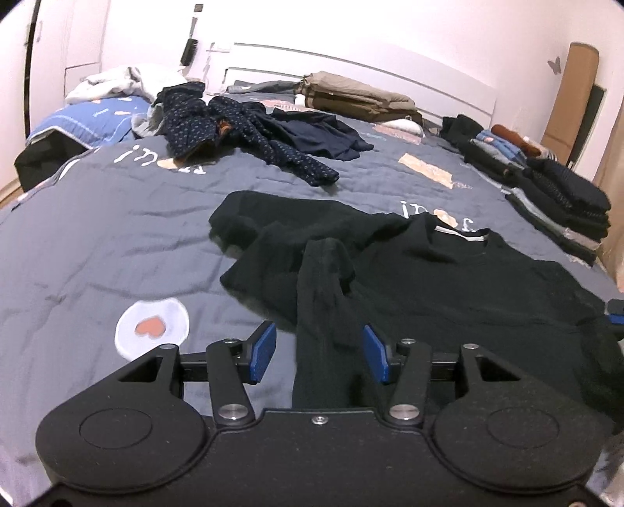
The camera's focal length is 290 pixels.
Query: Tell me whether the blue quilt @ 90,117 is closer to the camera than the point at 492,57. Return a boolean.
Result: true
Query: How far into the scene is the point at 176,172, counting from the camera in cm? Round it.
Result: I'd say 46 centimetres.
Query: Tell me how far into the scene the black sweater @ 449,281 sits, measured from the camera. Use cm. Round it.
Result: Looks like 37 centimetres.
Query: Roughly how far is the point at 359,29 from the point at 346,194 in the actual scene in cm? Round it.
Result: Straight line: 148 centimetres.
